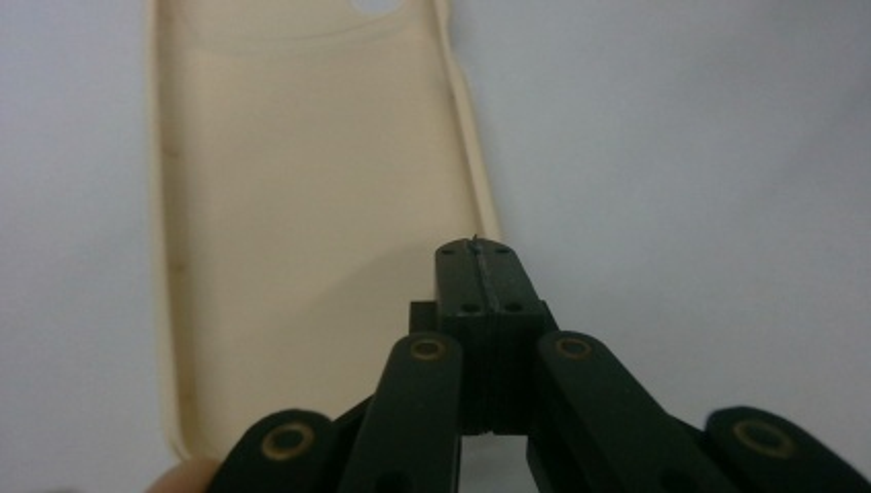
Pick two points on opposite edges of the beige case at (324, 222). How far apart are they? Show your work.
True span ~ 8.8 cm
Edges: (156, 229), (495, 216)
Span in pixels = sqrt((495 - 156)**2 + (229 - 216)**2) = 339 px
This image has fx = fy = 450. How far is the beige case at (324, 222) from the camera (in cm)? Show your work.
Depth = focal length * true span / span in pixels = 450 * 8.8 / 339 = 11.7 cm
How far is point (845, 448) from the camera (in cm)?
11.1
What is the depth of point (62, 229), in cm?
11.6
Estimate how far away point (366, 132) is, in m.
0.12
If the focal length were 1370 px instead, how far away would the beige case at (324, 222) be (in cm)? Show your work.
Depth = focal length * true span / span in pixels = 1370 * 8.8 / 339 = 35.6 cm
